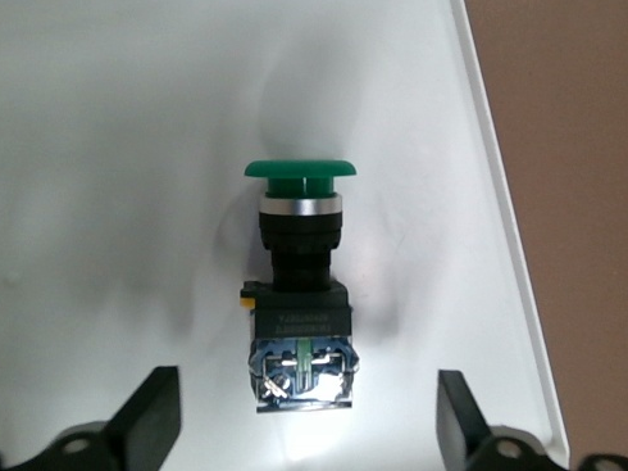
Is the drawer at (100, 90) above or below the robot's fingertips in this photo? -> The drawer at (100, 90) appears above the robot's fingertips in the photo.
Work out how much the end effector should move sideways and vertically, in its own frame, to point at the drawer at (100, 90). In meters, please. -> Go 0.089 m to the left and 0.102 m up.
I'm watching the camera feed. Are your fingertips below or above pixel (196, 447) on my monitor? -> In the photo, the fingertips are above pixel (196, 447).
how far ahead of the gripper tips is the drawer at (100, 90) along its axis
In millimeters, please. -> About 52 mm along the axis.
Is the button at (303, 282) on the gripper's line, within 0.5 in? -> no
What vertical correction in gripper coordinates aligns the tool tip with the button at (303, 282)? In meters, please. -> For the arm to point straight at the button at (303, 282), its up/down shift in the gripper's own frame is 0.026 m up.
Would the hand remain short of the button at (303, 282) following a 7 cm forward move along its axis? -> no
